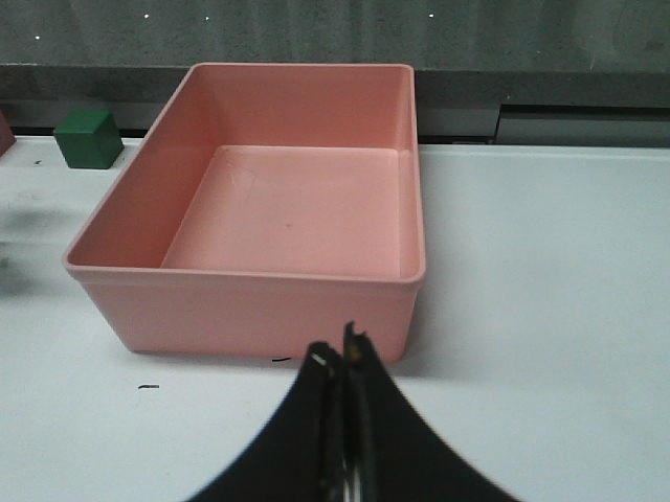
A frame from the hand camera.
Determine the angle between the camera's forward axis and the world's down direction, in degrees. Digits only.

46

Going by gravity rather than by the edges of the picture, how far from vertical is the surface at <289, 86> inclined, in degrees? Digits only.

2

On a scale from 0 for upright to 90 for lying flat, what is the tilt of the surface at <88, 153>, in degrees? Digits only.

0

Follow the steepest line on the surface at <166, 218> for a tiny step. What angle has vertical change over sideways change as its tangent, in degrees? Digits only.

87

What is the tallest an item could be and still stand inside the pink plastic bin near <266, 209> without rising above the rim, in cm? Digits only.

10.0

